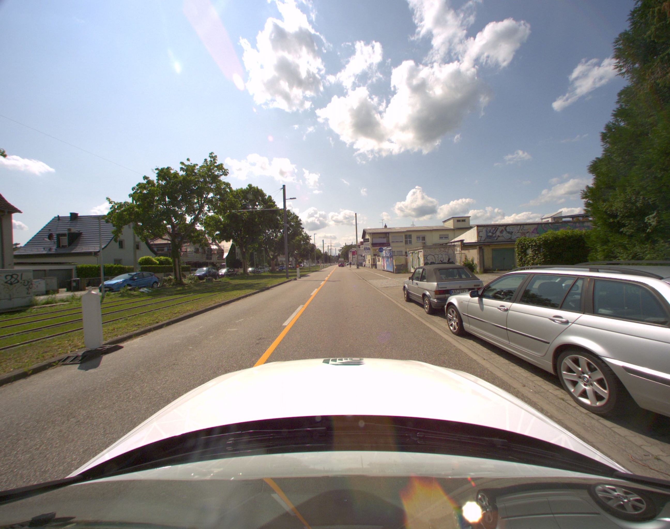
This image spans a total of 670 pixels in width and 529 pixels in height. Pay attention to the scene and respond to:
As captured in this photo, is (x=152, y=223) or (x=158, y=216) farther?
(x=158, y=216)

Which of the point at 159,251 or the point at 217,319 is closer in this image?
the point at 217,319

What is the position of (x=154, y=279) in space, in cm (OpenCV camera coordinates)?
(-1482, 127, 2012)

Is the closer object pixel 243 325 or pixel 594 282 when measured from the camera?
pixel 594 282

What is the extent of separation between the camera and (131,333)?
621cm

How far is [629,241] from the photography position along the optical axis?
7.66 metres

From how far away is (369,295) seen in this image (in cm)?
1163

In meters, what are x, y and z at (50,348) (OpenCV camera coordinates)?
(-6.25, 1.82, 5.42)

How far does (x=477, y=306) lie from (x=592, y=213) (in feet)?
25.5

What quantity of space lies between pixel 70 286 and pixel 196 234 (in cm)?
1072

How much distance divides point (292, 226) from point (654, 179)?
1973 inches

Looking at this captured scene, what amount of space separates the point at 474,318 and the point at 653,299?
249 cm

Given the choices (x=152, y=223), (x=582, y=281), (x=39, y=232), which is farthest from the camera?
(x=39, y=232)

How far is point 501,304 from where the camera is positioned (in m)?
3.78

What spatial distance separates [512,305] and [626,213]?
24.8ft

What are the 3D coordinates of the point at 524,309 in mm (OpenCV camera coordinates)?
(2470, 614, 3350)

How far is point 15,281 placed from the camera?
1075 cm

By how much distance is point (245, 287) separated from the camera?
18.2 metres

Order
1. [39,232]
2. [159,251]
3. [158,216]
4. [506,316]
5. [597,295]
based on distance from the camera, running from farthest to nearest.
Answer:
[159,251]
[39,232]
[158,216]
[506,316]
[597,295]

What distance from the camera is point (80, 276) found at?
2718 centimetres

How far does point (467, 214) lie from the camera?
51896 mm

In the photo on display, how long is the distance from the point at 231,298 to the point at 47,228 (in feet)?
129

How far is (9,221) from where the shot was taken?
1996cm
